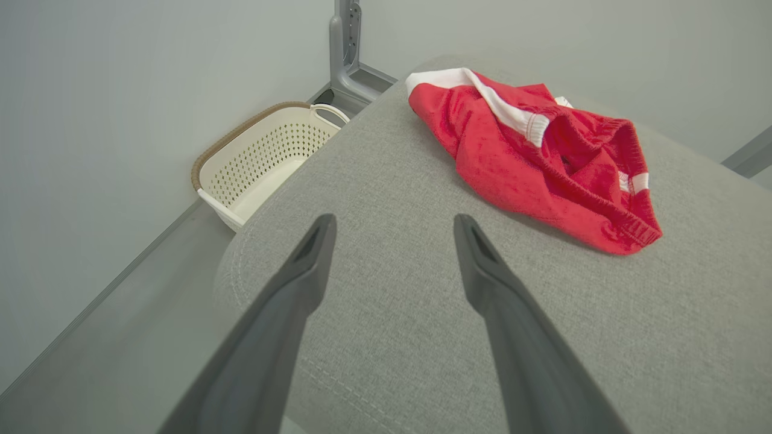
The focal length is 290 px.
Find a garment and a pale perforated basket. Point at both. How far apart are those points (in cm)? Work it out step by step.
Garment: pixel (547, 157), depth: about 26.9 cm
Pale perforated basket: pixel (253, 158), depth: about 62.0 cm
Gap across the image: about 43.2 cm
Depth gap = 62.0 - 26.9 = 35.1 cm
Distance = sqrt(gap across the image^2 + depth gap^2) = sqrt(43.2^2 + 35.1^2) = 55.7 cm
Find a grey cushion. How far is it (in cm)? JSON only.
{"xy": [660, 312], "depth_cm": 22.9}
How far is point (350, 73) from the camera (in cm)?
96.2
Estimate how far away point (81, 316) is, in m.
0.42
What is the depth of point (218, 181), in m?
0.55
